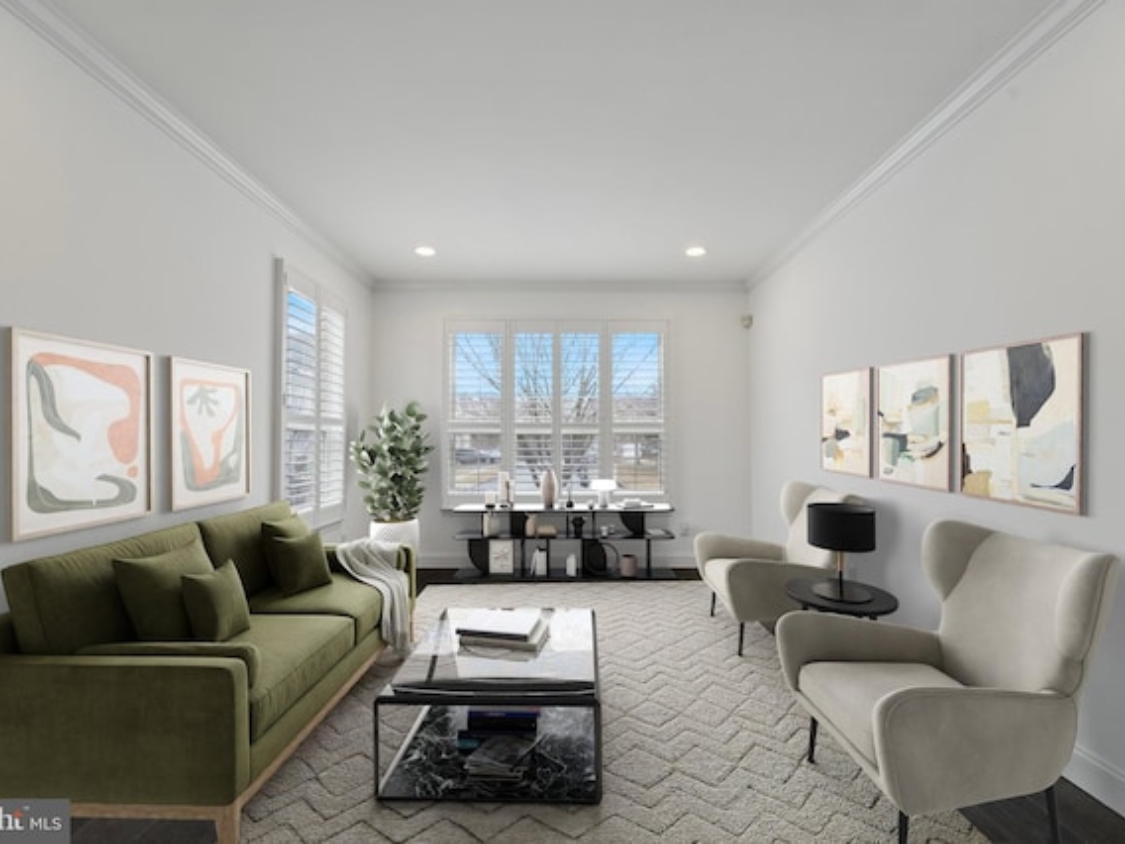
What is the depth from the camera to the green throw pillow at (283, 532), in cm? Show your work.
Edge pixels: (261, 539), (309, 527)
True size across the line of sight ≈ 29.4 cm
Size in pixels = sqrt((309 - 261)^2 + (539 - 527)^2) = 49 px
Focal length ≈ 590 px
Distance from the camera = focal length * true size / size in pixels = 590 * 29.4 / 49 = 354.0 cm
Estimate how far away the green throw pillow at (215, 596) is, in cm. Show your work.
Edge pixels: (206, 573), (226, 641)
True size across the line of sight ≈ 29.0 cm
Size in pixels = sqrt((226 - 206)^2 + (641 - 573)^2) = 71 px
Distance from the camera = focal length * true size / size in pixels = 590 * 29.0 / 71 = 241.0 cm
